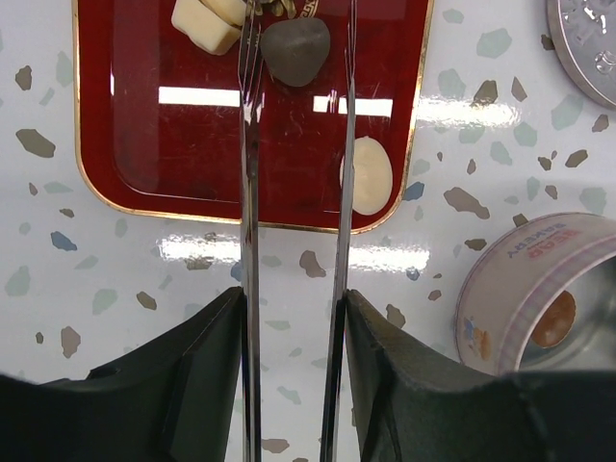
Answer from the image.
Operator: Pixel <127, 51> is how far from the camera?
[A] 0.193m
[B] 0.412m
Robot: A
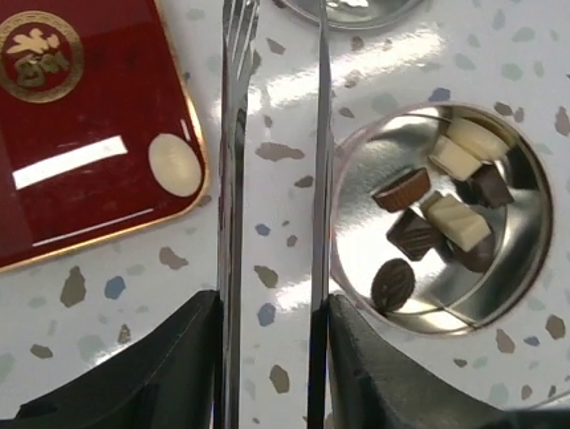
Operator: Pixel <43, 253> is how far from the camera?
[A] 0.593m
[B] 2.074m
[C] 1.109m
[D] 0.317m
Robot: D
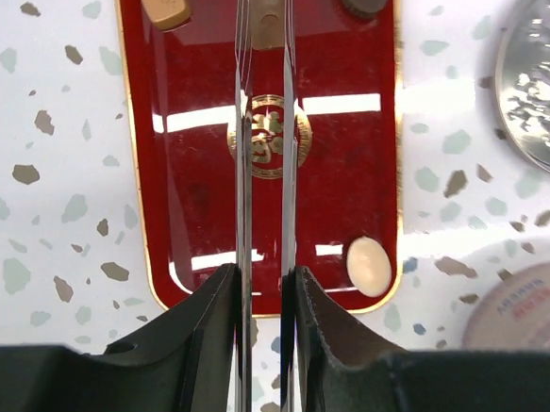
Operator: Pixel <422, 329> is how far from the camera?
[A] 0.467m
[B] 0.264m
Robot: B
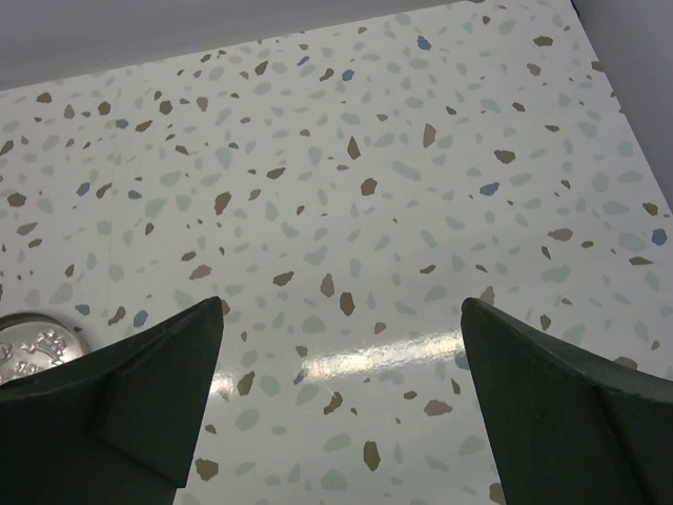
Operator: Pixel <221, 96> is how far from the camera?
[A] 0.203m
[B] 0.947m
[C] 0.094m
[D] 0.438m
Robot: D
